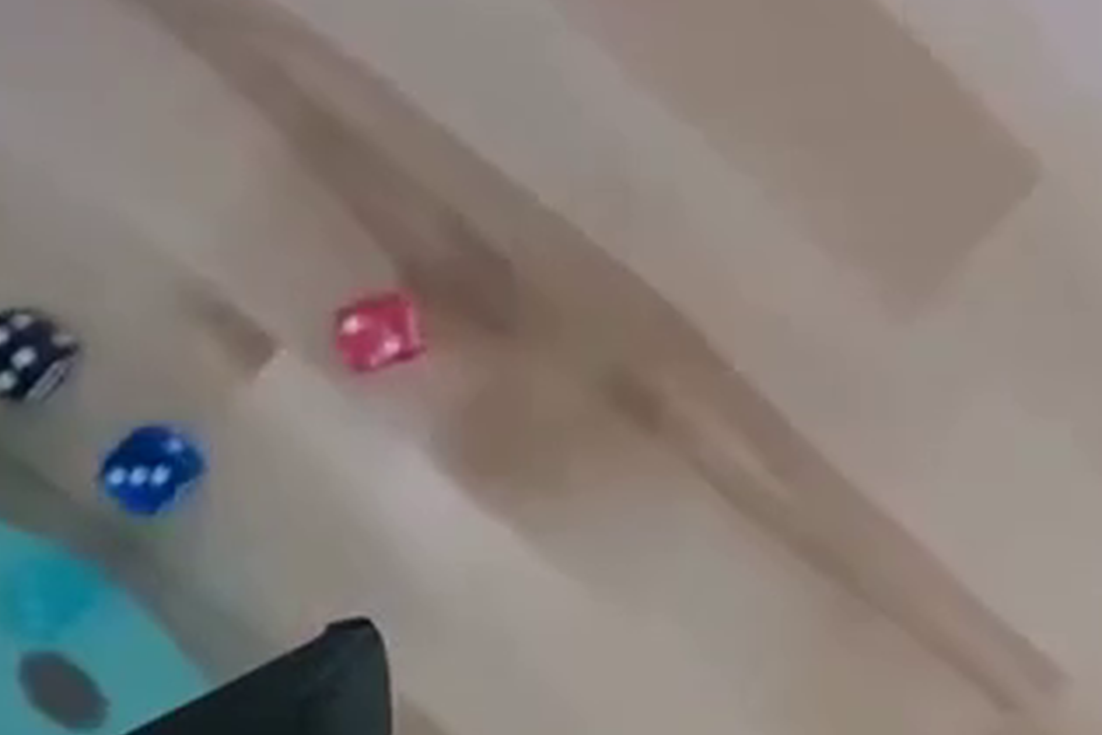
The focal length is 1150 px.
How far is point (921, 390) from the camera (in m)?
0.245
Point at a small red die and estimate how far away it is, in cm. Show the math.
Position in the image: (379, 323)
Edges: (336, 342), (417, 322)
Size in the image = √((417 - 336)² + (342 - 322)²) = 83 px
Real size ≈ 1.8 cm
Depth = focal length × real size / size in the image = 1150 × 1.8 / 83 = 24.9 cm
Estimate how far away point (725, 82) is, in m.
0.230
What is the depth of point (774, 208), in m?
0.236
